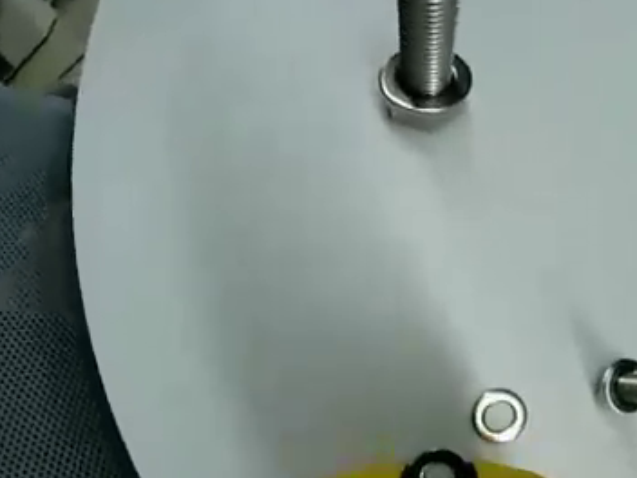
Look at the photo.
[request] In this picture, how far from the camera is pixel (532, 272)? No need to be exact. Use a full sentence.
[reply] From the viewpoint of this photo, pixel (532, 272) is 0.12 meters away.
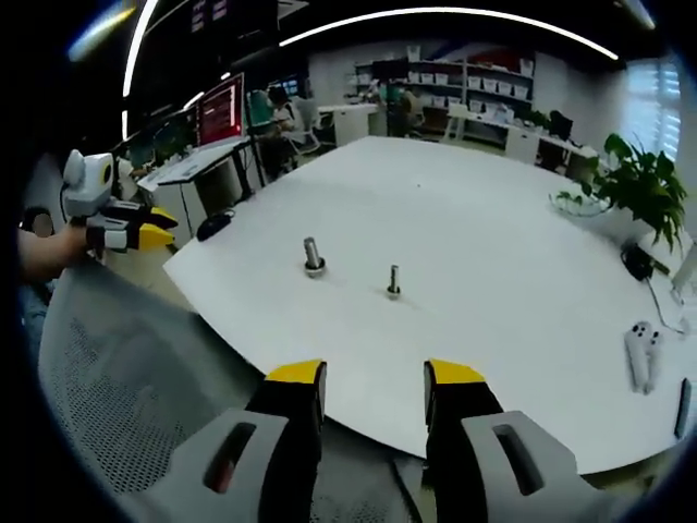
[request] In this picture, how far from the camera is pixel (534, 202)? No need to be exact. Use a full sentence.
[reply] From the viewpoint of this photo, pixel (534, 202) is 0.55 meters away.
